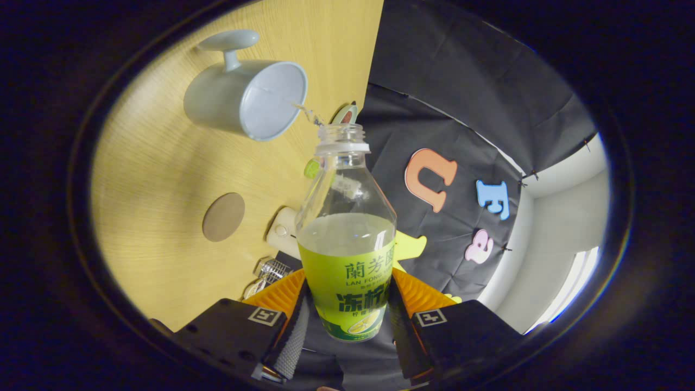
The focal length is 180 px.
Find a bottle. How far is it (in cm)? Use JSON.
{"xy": [346, 216], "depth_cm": 9.0}
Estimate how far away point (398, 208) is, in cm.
77.5
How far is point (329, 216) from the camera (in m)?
0.091
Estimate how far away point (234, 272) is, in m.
0.419
